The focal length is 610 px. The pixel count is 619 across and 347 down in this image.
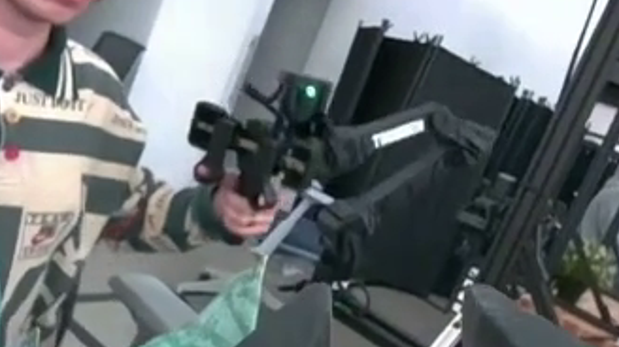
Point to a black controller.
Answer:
(248, 142)

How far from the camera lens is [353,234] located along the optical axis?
0.942 m

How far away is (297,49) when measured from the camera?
16.784ft

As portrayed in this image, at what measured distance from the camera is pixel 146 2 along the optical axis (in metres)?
4.030

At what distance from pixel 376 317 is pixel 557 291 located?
1188 millimetres

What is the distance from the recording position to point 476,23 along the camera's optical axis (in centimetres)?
438.3

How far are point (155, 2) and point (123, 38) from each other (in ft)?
1.036

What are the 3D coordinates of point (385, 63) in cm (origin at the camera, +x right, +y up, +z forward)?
(52.3, 74.1, 416.1)

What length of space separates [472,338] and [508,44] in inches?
176.02

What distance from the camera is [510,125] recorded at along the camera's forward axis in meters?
4.189

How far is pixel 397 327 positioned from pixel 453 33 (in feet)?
12.602

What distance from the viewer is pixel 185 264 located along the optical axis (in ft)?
11.013

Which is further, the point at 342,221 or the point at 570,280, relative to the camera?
the point at 570,280

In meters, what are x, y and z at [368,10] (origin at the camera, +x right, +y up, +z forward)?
(0.475, 1.273, 4.863)

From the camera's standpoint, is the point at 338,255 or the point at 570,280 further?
the point at 570,280

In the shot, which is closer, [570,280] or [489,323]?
[489,323]

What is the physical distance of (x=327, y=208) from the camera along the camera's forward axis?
0.972 metres

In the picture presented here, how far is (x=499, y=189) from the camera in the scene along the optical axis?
1.959 m
